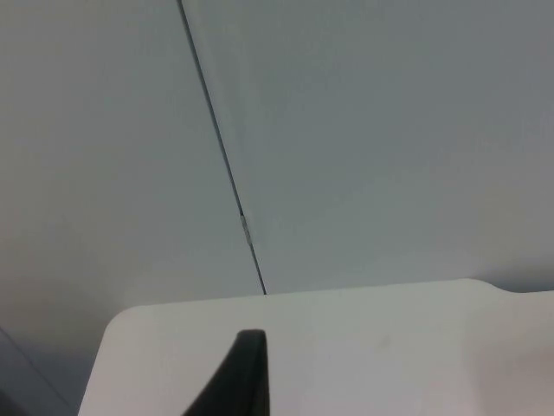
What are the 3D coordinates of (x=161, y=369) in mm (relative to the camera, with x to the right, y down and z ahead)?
(-145, 186, 653)

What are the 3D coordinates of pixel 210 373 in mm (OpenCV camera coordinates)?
(-83, 187, 636)

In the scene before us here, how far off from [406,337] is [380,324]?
3.5cm

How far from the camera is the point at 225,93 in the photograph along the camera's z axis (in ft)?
1.668

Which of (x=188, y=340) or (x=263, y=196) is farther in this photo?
(x=188, y=340)

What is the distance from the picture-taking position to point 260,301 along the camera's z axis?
709 mm

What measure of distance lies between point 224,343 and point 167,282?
11.4 cm

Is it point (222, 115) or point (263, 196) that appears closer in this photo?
point (222, 115)

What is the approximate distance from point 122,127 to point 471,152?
14.00 inches

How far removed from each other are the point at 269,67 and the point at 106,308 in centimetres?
43.3

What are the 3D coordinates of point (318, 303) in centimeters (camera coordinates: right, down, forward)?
(5.0, 11.2, 68.9)

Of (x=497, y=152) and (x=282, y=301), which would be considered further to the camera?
(x=282, y=301)

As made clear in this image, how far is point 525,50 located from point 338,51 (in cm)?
16.4

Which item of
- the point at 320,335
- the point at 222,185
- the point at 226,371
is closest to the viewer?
the point at 226,371

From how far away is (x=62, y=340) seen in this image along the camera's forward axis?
0.798 metres

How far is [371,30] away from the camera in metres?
0.463

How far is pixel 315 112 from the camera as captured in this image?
51.9 cm

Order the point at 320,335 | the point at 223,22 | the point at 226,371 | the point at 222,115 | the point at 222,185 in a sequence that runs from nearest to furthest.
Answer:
the point at 226,371 → the point at 223,22 → the point at 222,115 → the point at 222,185 → the point at 320,335

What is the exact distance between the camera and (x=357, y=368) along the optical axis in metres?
0.610

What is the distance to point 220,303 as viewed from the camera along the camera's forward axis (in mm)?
717

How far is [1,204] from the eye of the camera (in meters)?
0.615

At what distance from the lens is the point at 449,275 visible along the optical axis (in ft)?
2.216

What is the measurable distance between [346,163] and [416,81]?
111mm
